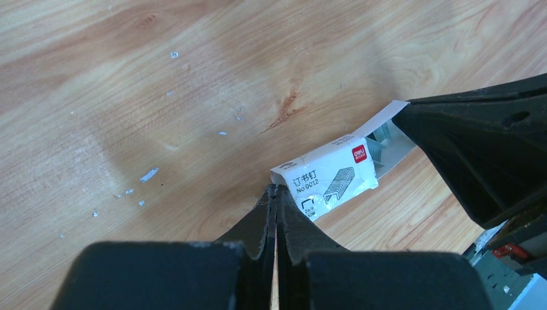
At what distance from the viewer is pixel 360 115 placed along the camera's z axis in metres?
0.171

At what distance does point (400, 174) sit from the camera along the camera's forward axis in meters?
0.197

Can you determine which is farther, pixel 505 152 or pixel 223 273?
pixel 505 152

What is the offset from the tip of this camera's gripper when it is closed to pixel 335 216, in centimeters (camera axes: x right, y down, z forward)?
(3.7, 2.0, 2.8)

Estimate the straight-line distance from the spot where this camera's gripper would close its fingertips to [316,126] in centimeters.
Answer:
4.3

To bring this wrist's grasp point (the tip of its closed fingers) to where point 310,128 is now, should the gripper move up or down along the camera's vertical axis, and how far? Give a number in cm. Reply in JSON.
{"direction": "up", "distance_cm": 3.4}

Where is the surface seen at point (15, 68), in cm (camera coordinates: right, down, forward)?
(-9.4, -3.2, 9.9)

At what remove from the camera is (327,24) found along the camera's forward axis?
14.9cm

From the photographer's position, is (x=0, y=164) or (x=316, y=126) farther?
(x=316, y=126)

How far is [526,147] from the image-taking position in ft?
0.352

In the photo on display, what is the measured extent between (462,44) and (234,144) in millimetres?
182

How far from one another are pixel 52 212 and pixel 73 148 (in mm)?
28

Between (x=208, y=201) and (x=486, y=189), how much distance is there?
0.140 m

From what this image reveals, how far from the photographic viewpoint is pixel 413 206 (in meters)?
0.210

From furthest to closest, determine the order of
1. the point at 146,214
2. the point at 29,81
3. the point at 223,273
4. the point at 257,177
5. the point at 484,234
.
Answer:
the point at 484,234 → the point at 257,177 → the point at 146,214 → the point at 29,81 → the point at 223,273

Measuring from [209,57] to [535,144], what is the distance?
0.432ft

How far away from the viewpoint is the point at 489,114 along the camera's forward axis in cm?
11.4

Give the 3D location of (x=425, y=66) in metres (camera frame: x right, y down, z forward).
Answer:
(0.100, -0.062, 0.187)

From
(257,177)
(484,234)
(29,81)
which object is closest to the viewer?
(29,81)

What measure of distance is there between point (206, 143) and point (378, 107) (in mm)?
110

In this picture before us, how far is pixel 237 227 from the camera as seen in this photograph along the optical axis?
0.091 meters

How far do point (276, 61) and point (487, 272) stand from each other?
0.295 metres

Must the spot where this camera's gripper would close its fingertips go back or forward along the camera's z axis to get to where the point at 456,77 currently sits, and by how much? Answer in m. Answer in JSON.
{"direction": "forward", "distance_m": 0.054}

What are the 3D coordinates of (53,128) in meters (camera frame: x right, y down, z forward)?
(-0.087, -0.011, 0.106)

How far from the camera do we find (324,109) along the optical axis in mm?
159

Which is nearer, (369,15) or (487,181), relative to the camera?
(487,181)

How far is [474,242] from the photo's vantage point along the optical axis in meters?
0.258
